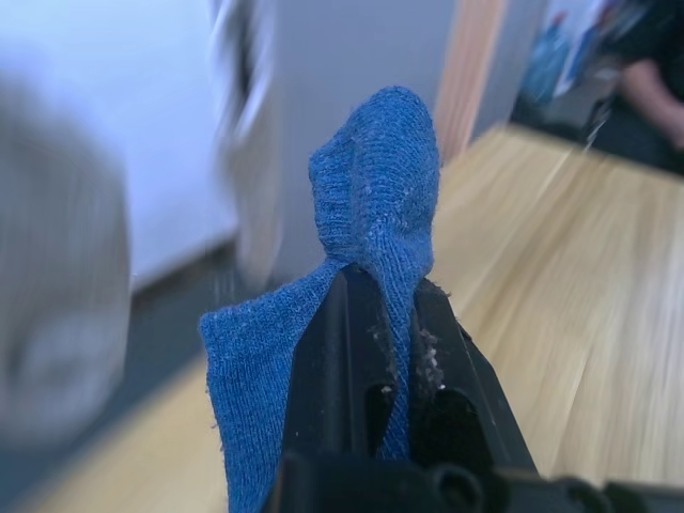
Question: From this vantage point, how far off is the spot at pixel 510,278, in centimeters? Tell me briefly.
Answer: The spot at pixel 510,278 sits about 35 centimetres away.

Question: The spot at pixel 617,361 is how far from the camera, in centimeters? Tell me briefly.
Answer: Approximately 28 centimetres.

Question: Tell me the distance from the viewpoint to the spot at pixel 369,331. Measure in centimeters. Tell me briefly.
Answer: It's about 7 centimetres away.

